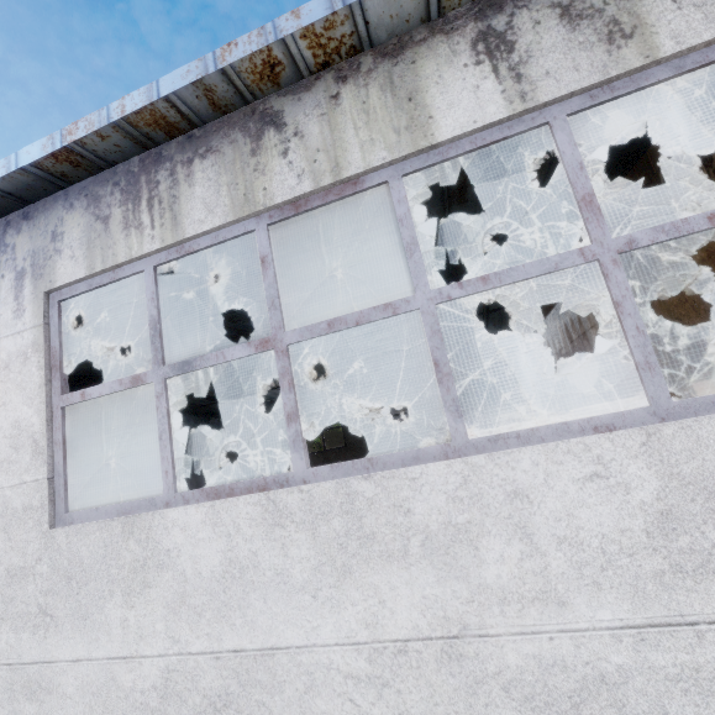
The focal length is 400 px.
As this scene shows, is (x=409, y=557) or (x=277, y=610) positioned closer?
(x=409, y=557)

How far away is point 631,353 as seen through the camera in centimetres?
233

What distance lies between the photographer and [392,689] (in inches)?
91.7

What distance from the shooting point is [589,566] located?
7.11ft

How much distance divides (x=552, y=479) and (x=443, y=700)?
4.53ft

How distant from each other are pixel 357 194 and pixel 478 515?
235 centimetres

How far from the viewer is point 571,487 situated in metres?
2.24

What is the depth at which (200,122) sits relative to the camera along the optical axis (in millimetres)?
3317

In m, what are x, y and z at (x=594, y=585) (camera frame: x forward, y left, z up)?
(2.15, -1.25, -1.21)

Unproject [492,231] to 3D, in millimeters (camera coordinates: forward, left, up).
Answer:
(7559, -2538, 2396)

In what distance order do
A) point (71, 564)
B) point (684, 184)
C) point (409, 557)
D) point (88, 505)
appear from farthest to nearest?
point (88, 505), point (684, 184), point (71, 564), point (409, 557)

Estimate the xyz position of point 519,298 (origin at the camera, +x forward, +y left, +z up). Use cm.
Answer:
(1297, -522, 194)

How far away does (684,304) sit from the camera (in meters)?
5.96

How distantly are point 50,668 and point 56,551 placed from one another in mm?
837

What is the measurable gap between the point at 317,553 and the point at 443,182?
4803 millimetres

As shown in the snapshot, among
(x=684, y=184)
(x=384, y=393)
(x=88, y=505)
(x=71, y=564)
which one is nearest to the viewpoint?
(x=71, y=564)

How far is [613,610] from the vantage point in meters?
2.11

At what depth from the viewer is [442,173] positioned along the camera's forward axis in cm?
499

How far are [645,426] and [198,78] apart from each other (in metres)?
3.76

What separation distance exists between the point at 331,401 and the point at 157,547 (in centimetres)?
1684

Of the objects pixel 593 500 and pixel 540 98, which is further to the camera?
pixel 540 98

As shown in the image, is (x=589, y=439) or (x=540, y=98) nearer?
(x=589, y=439)

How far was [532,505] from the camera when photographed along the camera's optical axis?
7.48 ft
